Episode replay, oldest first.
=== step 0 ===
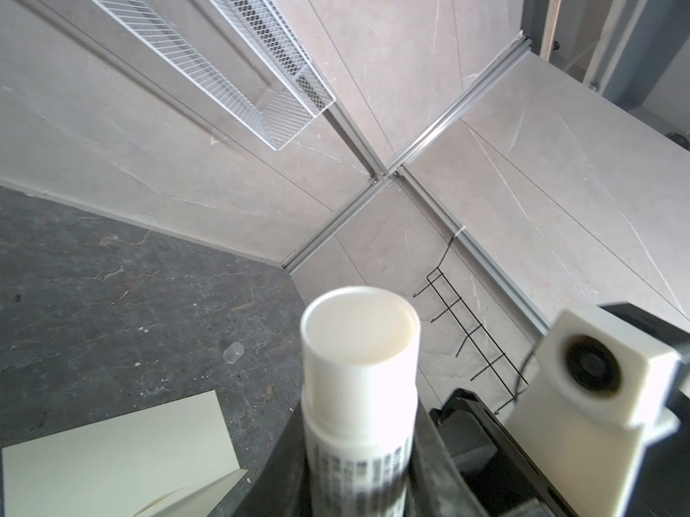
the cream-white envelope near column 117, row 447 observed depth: 334 millimeters
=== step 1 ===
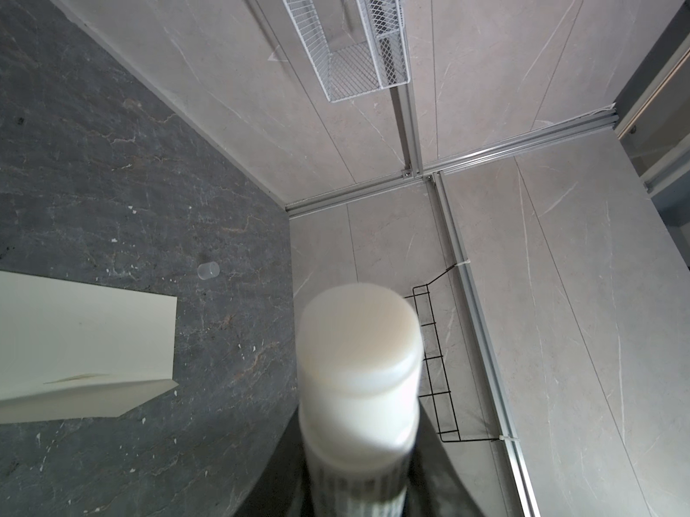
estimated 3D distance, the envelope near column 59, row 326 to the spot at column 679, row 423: 1001 millimeters
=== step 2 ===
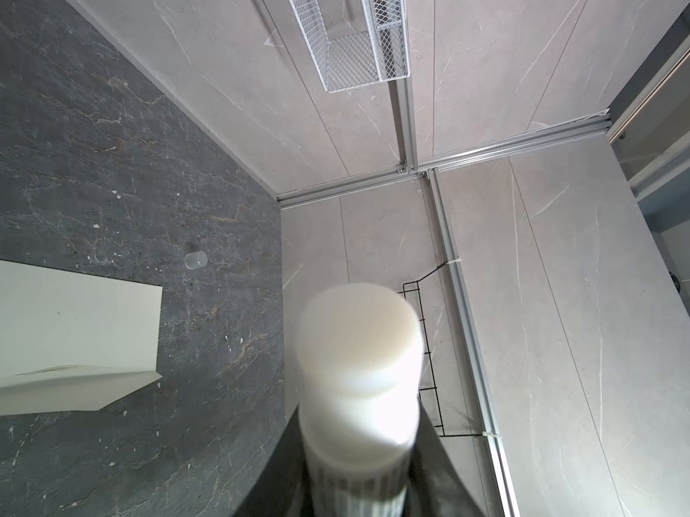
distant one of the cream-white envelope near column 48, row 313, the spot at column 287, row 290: The spot at column 287, row 290
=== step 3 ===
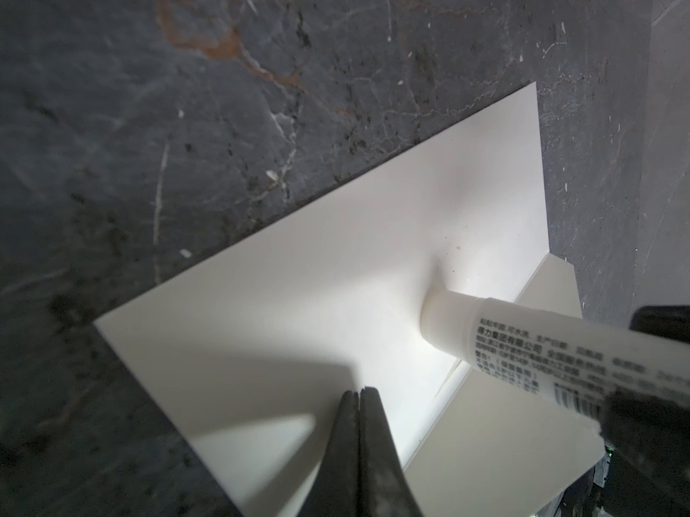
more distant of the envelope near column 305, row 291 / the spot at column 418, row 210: The spot at column 418, row 210
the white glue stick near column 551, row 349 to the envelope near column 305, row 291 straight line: 73 millimeters
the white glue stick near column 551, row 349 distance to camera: 81 millimeters
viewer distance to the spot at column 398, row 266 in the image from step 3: 107 millimeters
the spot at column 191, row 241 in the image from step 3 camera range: 68 millimeters
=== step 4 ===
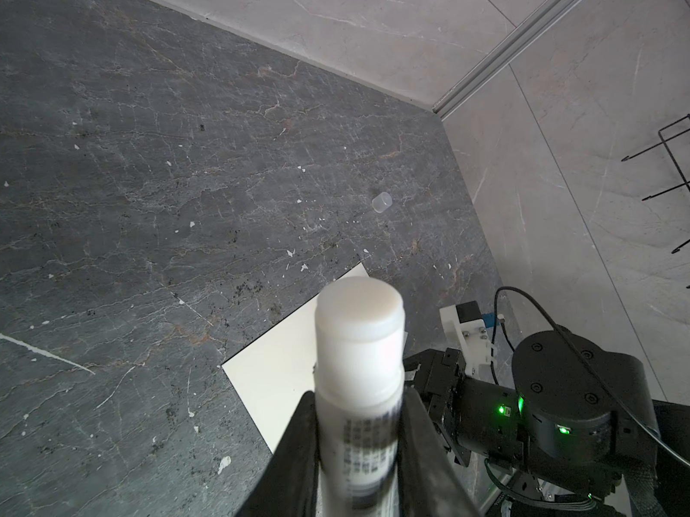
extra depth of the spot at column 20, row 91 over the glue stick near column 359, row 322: 202 millimeters
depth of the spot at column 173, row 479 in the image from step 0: 356 millimeters
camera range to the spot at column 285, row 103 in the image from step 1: 585 millimeters
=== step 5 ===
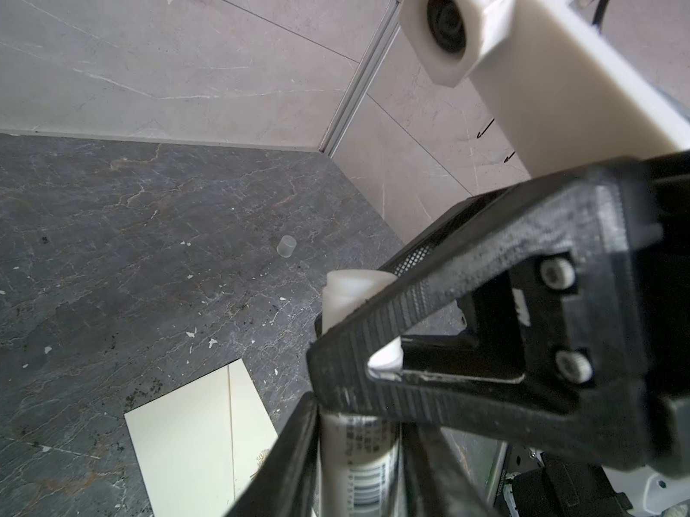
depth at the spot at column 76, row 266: 327 millimeters
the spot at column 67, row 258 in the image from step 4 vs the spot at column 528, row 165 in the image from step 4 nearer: The spot at column 67, row 258 in the image from step 4
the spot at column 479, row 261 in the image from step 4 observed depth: 627 millimeters
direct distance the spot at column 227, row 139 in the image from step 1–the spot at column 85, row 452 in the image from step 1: 546 millimeters
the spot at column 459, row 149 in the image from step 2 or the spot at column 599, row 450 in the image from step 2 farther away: The spot at column 459, row 149 in the image from step 2
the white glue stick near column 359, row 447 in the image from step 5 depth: 78 millimeters
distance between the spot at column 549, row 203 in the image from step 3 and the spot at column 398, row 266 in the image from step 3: 159 millimeters
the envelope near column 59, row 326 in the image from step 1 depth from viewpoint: 320 millimeters
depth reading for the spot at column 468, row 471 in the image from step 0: 131 millimeters
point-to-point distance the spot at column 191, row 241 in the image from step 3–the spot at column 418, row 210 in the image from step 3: 78 millimeters
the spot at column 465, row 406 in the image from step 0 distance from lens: 155 millimeters
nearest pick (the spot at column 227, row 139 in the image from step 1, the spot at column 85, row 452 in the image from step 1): The spot at column 85, row 452 in the image from step 1
